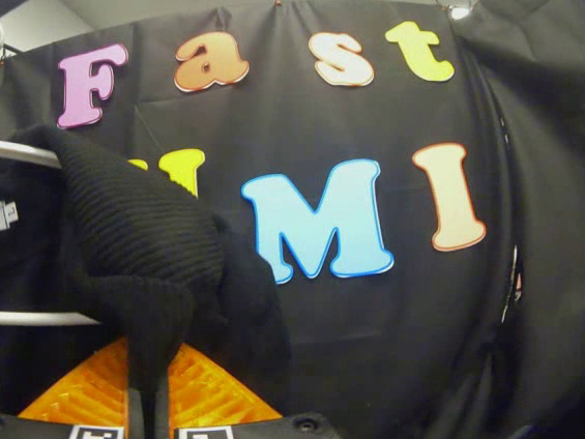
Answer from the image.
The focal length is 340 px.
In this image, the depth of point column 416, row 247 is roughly 0.79 meters.
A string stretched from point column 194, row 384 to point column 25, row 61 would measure 1.41 meters.
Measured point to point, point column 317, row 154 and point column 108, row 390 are 0.80 meters apart.
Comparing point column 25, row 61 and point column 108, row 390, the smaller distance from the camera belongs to point column 108, row 390.
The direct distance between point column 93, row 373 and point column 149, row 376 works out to 0.02 meters.
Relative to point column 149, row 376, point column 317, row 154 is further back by 0.74 meters.
